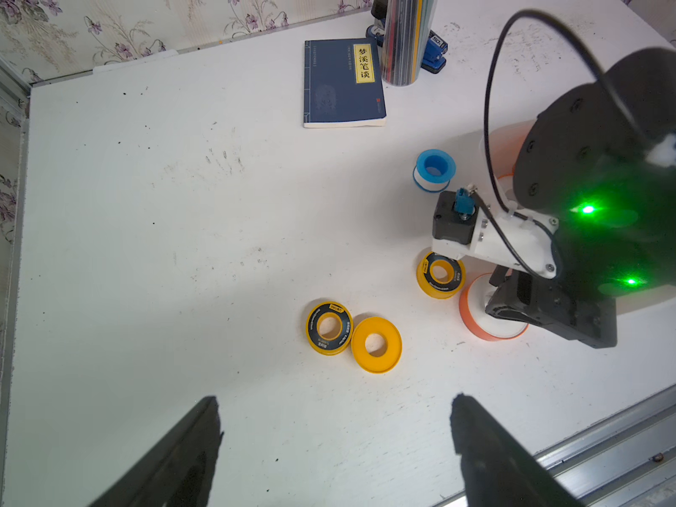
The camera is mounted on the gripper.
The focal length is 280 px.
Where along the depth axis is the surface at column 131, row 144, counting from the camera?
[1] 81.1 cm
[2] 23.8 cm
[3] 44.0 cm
[3]

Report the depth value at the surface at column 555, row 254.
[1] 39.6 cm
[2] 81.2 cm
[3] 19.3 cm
[3]

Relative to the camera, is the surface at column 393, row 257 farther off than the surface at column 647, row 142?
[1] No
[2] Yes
[2]

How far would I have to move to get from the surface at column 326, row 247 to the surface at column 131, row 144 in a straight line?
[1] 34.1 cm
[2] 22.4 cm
[1]

